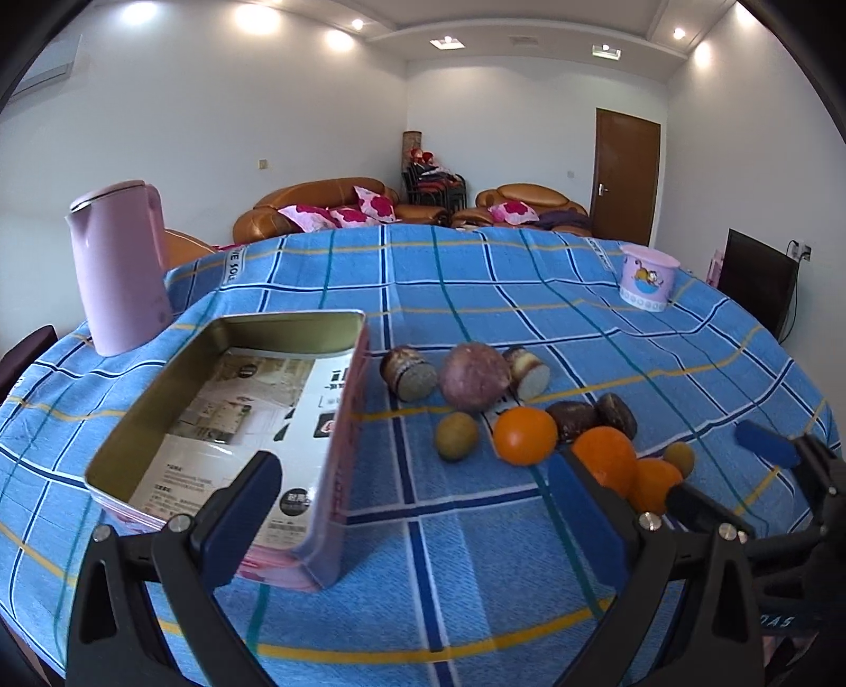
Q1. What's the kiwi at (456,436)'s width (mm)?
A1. 29 mm.

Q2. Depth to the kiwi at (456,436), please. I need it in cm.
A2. 18.2 cm.

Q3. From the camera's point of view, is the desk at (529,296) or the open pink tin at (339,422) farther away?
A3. The desk.

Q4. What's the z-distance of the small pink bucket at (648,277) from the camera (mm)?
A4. 369 mm.

